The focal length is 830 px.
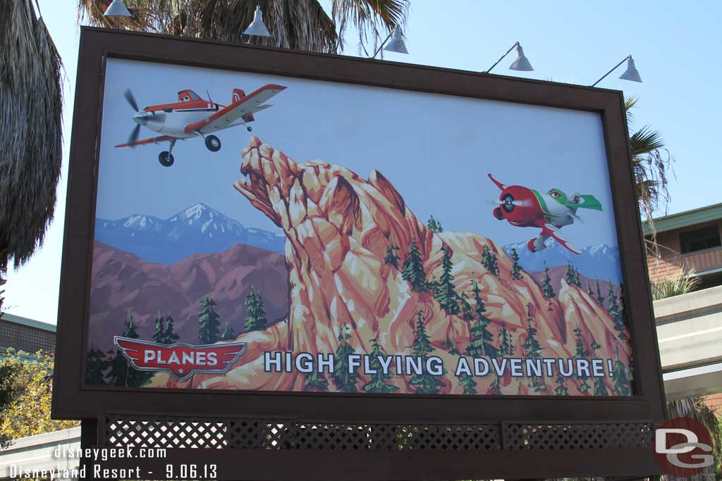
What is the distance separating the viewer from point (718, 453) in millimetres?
16906

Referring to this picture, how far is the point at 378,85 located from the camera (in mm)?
11383

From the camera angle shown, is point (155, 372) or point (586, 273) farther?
point (586, 273)

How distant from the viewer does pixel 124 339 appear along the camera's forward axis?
30.5ft

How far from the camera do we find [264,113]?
10859 mm

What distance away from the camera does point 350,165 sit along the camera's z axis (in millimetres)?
10922

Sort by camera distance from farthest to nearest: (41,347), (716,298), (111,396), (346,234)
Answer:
(41,347), (716,298), (346,234), (111,396)

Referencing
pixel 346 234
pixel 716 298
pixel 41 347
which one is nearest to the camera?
pixel 346 234

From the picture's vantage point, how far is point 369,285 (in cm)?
1042

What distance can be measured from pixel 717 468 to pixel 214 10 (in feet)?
44.4

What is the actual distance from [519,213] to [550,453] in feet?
10.6

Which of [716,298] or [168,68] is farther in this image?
[716,298]

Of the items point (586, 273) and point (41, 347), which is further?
point (41, 347)

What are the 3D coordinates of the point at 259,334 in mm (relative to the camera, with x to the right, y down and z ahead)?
(-1190, 1111, 9734)

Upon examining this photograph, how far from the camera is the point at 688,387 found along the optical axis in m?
14.2

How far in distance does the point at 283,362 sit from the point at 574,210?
186 inches

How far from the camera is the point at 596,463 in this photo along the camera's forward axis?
33.4ft

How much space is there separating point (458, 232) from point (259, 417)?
3.66m

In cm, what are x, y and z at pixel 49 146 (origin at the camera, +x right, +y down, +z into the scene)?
(-481, -146, 1278)

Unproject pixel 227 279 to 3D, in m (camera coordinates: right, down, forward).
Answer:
(-1.60, 0.47, 9.91)

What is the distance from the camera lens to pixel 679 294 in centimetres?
1555

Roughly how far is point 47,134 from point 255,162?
4115 millimetres

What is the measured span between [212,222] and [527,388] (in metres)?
4.44
